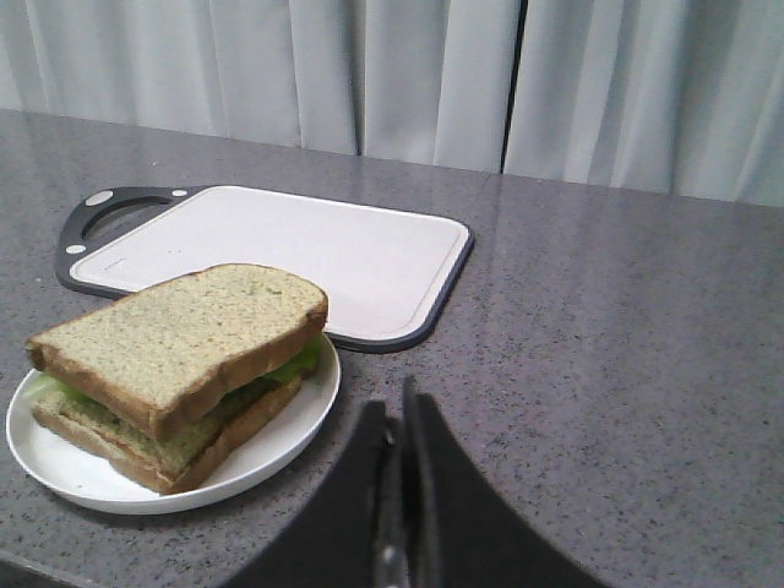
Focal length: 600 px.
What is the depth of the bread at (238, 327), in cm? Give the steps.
Real span ≈ 13.8 cm
Endpoints: (84, 394), (322, 292)
Apparent span = √((322 - 84)² + (394 - 292)²) = 259 px
Distance from the camera = focal length · real span / apparent span = 600 · 13.8 / 259 = 32.0 cm
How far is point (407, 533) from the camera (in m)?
0.099
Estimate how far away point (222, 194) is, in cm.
66.9
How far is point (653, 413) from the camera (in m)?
0.379
